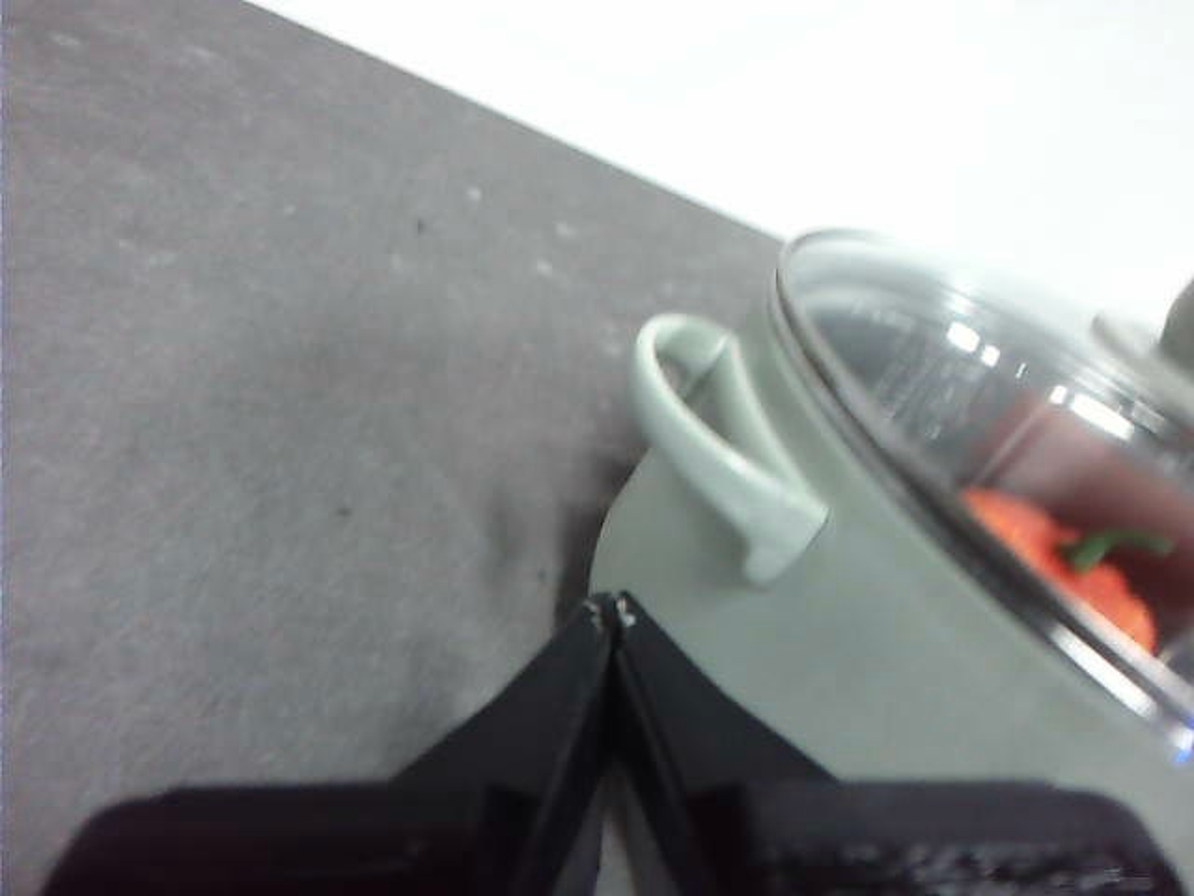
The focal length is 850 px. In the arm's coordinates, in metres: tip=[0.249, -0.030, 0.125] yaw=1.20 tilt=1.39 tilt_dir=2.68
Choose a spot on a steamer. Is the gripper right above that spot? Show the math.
Steamer: at (859, 637)
Where the gripper would land: below the picture
Offset right in the picture ≈ 0.060 m
Offset up in the picture ≈ 0.029 m
Picture right, in the arm's axes = (cos(yaw), sin(yaw)) = (cos(1.20), sin(1.20)) = (0.362, 0.932)
Picture up, in the arm's axes = (-sin(yaw), cos(yaw)) = (-0.932, 0.362)
Move = offset right × picture right + offset up × picture up = 0.060 × (0.362, 0.932) + 0.029 × (-0.932, 0.362) = (-0.005, 0.066) m
New position = tip + move = (0.249, -0.030) + (-0.005, 0.066) = (0.244, 0.036) m
Length of the move = √((-0.005)² + 0.066²) = 0.066 m
Lined up (within 0.02 m)? 0.066 ≥ 0.02, so no
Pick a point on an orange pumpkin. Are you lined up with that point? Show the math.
Orange pumpkin: at (1064, 549)
Where the gripper would land: below the picture
Offset right in the picture ≈ 0.179 m
Offset up in the picture ≈ 0.130 m
Picture right, in the arm's axes = (cos(yaw), sin(yaw)) = (cos(1.20), sin(1.20)) = (0.362, 0.932)
Picture up, in the arm's axes = (-sin(yaw), cos(yaw)) = (-0.932, 0.362)
Move = offset right × picture right + offset up × picture up = 0.179 × (0.362, 0.932) + 0.130 × (-0.932, 0.362) = (-0.056, 0.214) m
New position = tip + move = (0.249, -0.030) + (-0.056, 0.214) = (0.193, 0.184) m
Length of the move = √((-0.056)² + 0.214²) = 0.221 m
Lined up (within 0.02 m)? 0.221 ≥ 0.02, so no
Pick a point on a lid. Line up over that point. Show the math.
Lid: at (971, 413)
Where the gripper would land: below the picture
Offset right in the picture ≈ 0.158 m
Offset up in the picture ≈ 0.190 m
Picture right, in the arm's axes = (cos(yaw), sin(yaw)) = (cos(1.20), sin(1.20)) = (0.362, 0.932)
Picture up, in the arm's axes = (-sin(yaw), cos(yaw)) = (-0.932, 0.362)
Move = offset right × picture right + offset up × picture up = 0.158 × (0.362, 0.932) + 0.190 × (-0.932, 0.362) = (-0.120, 0.216) m
New position = tip + move = (0.249, -0.030) + (-0.120, 0.216) = (0.129, 0.186) m
Length of the move = √((-0.120)² + 0.216²) = 0.247 m
Already lined up (within 0.02 m)? 0.247 ≥ 0.02, so no
